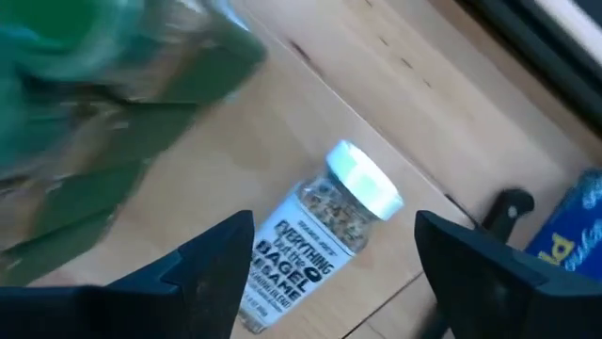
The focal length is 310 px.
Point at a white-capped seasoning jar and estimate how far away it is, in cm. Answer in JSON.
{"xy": [312, 235], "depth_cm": 14.6}
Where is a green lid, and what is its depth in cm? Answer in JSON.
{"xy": [71, 34], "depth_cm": 7.0}
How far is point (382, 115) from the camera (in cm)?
21.3
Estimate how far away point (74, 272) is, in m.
0.274
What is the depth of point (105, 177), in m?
0.148
